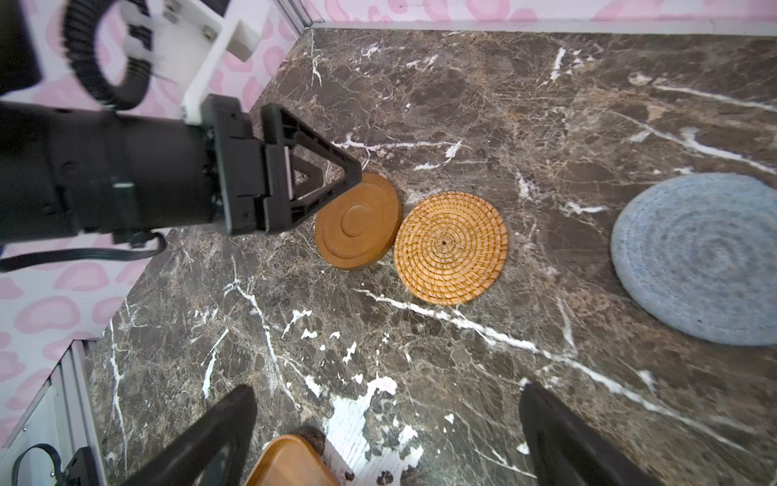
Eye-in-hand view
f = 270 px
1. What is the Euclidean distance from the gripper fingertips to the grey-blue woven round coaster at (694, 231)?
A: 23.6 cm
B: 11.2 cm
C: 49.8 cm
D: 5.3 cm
A: 23.6 cm
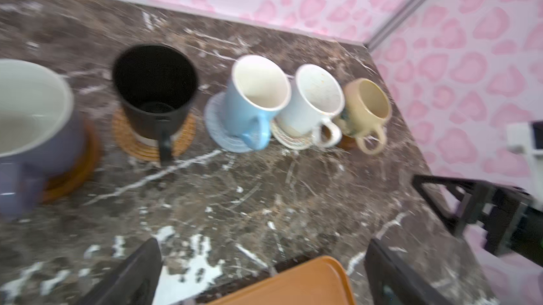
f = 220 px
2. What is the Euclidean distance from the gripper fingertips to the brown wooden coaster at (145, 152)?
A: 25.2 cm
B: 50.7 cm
A: 25.2 cm
